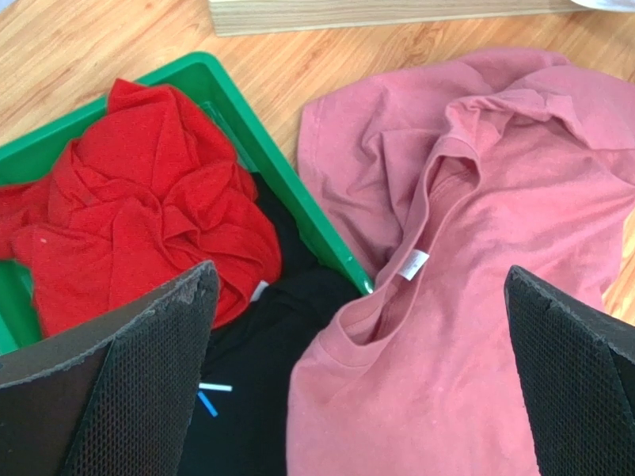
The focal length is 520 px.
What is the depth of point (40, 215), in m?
0.417
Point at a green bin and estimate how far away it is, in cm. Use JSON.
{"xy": [19, 162], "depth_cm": 40.9}
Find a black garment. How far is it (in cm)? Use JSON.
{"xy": [233, 447], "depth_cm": 37.3}
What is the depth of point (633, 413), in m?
0.079
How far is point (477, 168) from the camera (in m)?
0.435
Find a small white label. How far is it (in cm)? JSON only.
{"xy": [416, 259], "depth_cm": 40.2}
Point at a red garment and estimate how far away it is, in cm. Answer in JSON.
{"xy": [138, 210], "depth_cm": 39.4}
